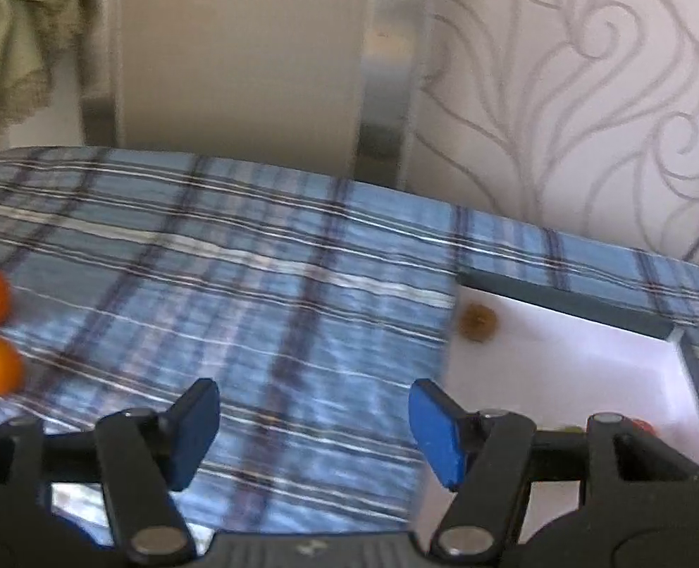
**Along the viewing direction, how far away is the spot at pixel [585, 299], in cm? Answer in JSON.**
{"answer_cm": 32.5}

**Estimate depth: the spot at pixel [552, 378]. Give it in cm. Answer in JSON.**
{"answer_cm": 30.8}

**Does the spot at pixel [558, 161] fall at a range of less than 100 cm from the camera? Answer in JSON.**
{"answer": true}

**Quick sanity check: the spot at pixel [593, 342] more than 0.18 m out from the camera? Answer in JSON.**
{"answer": true}

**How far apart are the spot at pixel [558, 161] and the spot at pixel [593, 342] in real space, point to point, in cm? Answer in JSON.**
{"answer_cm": 29.4}

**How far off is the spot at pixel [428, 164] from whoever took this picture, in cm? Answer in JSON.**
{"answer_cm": 58.2}

